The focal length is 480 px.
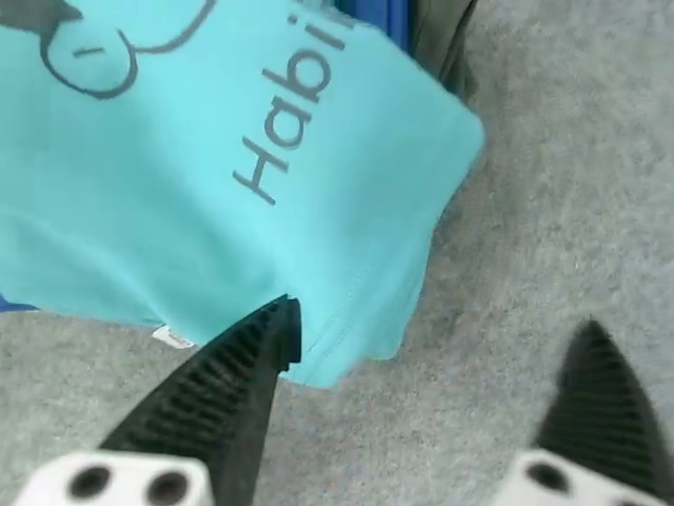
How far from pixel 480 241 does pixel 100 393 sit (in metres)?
0.22

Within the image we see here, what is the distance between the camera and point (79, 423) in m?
0.26

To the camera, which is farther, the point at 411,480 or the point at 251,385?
the point at 411,480

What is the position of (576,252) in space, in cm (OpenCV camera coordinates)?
(13.2, 0.2, 25.8)

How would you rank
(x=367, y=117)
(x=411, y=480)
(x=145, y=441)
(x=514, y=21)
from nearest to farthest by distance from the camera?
(x=145, y=441) < (x=367, y=117) < (x=514, y=21) < (x=411, y=480)

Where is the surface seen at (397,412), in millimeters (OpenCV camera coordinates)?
(38, 92, 270)

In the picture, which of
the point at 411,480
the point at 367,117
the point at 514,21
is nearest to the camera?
the point at 367,117

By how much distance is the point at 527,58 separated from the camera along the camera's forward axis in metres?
0.24

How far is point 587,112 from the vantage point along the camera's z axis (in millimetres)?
244

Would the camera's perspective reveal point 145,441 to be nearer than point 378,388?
Yes

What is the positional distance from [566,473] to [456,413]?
21.1 cm

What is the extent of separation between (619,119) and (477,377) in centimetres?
15.5

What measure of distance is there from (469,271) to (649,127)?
0.385 feet

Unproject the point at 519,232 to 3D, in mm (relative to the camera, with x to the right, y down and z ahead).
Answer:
(100, -9, 254)

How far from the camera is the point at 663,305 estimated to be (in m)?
0.27

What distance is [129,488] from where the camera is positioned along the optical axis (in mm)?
70

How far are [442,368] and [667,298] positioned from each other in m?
0.13

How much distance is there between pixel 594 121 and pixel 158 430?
0.819 ft

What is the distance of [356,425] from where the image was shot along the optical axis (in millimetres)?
270

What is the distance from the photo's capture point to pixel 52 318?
246 mm

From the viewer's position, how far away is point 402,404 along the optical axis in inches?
10.61

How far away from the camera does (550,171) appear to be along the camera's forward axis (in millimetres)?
248

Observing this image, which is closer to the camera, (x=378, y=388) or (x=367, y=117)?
(x=367, y=117)
